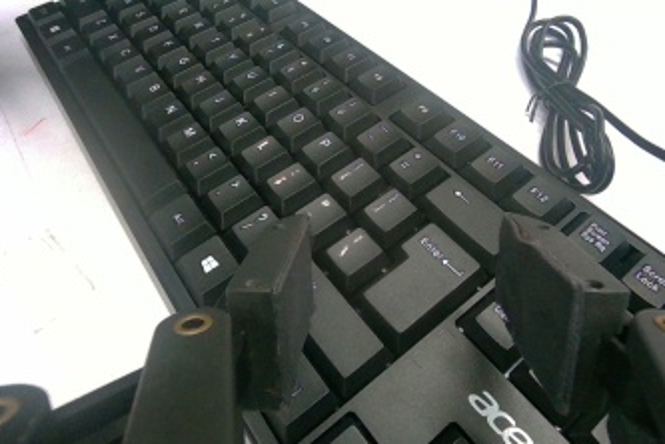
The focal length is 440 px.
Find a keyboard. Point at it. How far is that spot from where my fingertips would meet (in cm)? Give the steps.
Where the fingertips would meet: at (401, 248), depth ≈ 11.2 cm
Keyboard: at (250, 123), depth ≈ 17.4 cm
Forward = object depth - fingertip depth = 17.4 - 11.2 = 6.2 cm
Right of the fingertips ≈ -5.5 cm
Down from the fingertips ≈ -4.7 cm
Total distance = sqrt(forward^2 + right^2 + down^2) = sqrt(6.2^2 + (-5.5)^2 + (-4.7)^2) = 9.5 cm
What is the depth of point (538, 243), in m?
0.083
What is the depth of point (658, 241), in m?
0.159
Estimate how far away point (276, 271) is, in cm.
7.7
